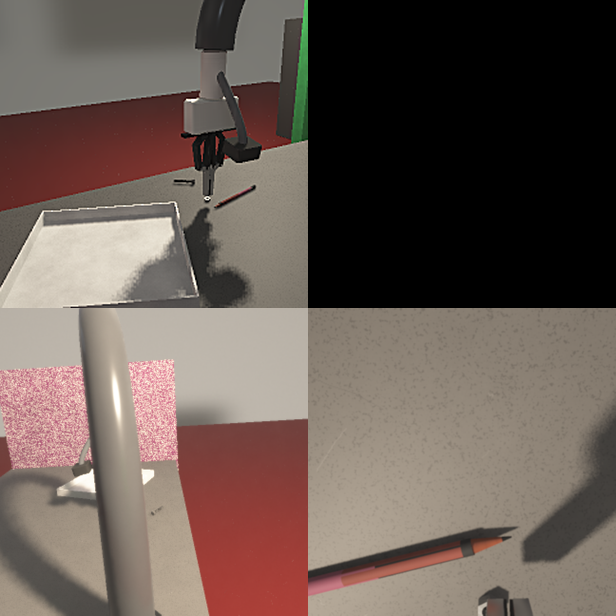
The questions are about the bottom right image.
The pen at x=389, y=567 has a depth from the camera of 120 millimeters.
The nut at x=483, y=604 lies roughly 19 millimeters from the fingertips.
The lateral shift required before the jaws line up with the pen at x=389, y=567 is 48 millimeters to the left.
